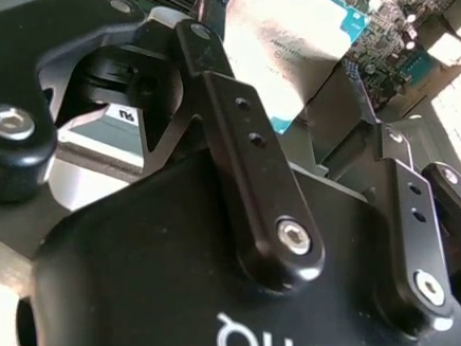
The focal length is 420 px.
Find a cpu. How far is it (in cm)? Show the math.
Location: (291, 21)
Edges: (230, 2), (325, 77)
Size in pixels = sqrt((325 - 230)^2 + (77 - 2)^2) = 121 px
Real size ≈ 3.9 cm
Distance = focal length * real size / size in pixels = 420 * 3.9 / 121 = 13.5 cm
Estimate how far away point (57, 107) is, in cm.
8.5
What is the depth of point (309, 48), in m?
0.131
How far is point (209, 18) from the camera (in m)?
0.113
